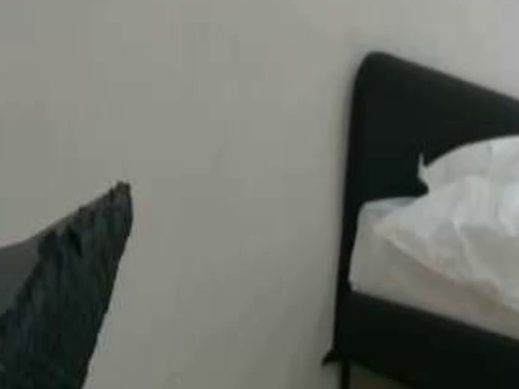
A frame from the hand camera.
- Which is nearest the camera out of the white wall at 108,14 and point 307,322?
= white wall at 108,14
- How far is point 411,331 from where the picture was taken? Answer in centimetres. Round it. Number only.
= 139
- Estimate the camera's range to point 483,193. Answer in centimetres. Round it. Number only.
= 132
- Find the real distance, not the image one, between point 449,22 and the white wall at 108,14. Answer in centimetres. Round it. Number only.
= 105
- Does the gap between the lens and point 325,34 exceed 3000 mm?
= No.
